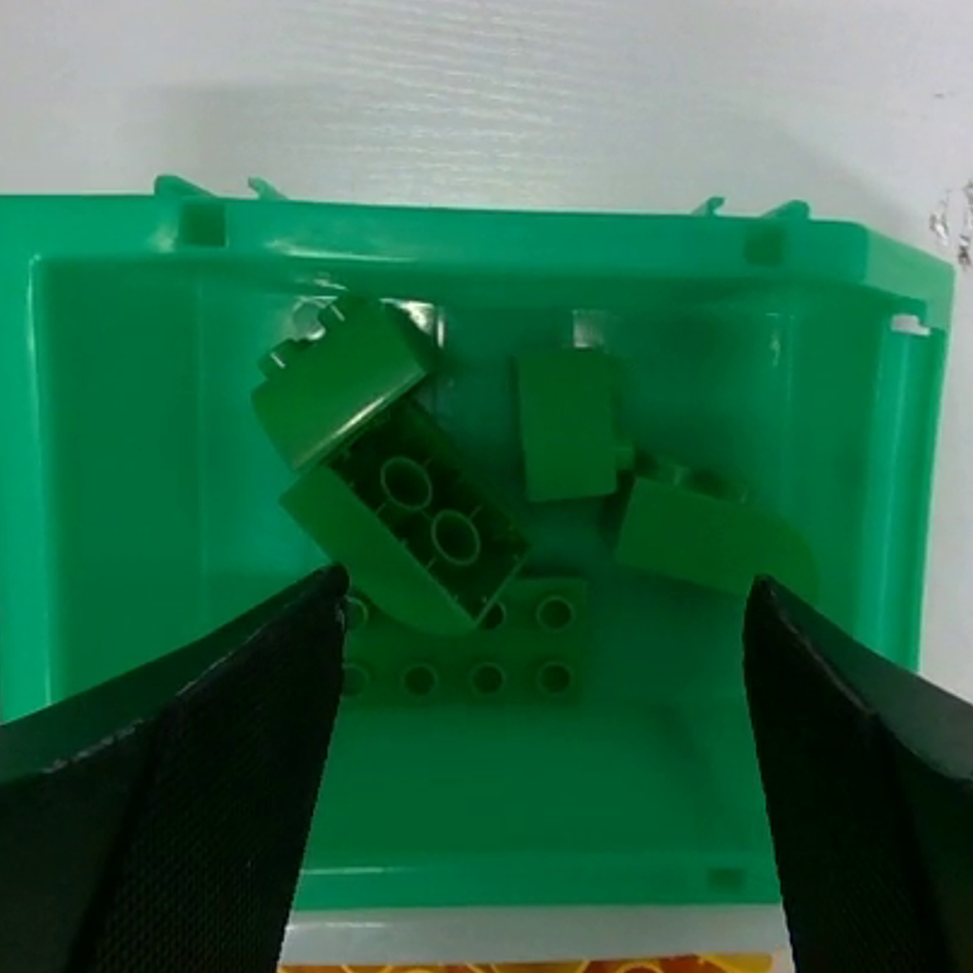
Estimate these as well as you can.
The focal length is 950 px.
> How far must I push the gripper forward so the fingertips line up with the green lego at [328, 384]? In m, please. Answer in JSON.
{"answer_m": 0.048}
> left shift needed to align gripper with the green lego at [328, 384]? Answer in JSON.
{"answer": true}
